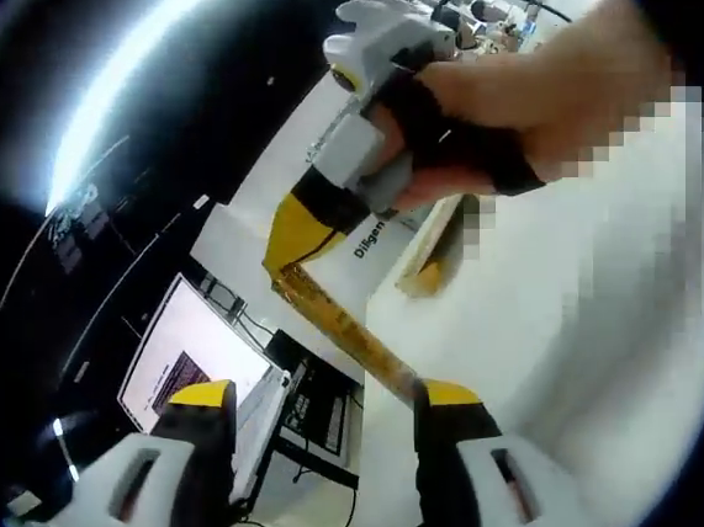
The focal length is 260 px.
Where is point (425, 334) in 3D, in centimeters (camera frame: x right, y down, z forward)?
(11.0, 10.4, 36.2)

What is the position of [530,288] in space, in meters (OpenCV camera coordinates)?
(0.165, 0.023, 0.196)

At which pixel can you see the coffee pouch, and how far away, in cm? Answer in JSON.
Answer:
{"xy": [340, 323], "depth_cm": 14.2}

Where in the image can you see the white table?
(562, 335)

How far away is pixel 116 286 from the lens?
0.980 ft

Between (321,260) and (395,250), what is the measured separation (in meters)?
0.798

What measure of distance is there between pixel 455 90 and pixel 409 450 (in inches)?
10.72

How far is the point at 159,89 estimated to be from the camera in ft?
3.932

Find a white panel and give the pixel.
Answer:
(316,138)

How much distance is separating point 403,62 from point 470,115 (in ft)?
0.131

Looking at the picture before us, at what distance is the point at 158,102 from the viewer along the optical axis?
1.279 m

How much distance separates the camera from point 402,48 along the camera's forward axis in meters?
0.095

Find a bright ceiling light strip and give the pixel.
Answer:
(131, 64)

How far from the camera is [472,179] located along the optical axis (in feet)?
0.410

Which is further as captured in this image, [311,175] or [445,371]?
[445,371]

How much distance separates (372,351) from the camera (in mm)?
140

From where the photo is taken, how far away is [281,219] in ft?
0.426

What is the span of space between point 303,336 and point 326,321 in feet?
8.662

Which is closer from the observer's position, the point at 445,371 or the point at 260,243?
the point at 445,371

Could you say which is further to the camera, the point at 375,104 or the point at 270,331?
the point at 270,331

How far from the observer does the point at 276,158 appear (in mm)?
2776

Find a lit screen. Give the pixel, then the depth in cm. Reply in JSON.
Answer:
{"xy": [180, 360], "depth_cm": 33.5}

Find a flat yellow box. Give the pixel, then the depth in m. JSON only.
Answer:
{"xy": [429, 255], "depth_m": 0.438}
